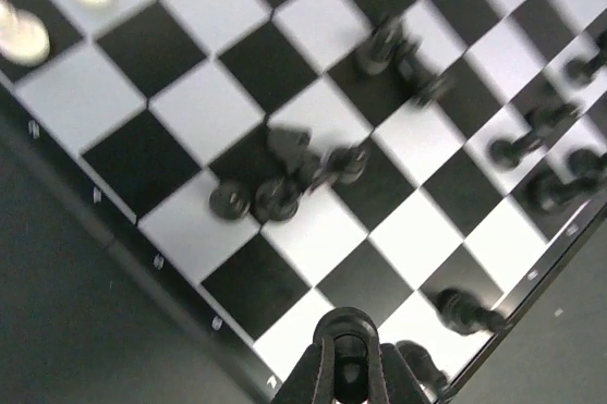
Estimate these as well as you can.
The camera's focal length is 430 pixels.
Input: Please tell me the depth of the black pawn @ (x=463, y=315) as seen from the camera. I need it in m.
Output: 0.176 m
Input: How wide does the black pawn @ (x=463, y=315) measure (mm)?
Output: 16 mm
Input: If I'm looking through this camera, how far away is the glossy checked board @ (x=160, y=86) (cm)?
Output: 16.5 cm
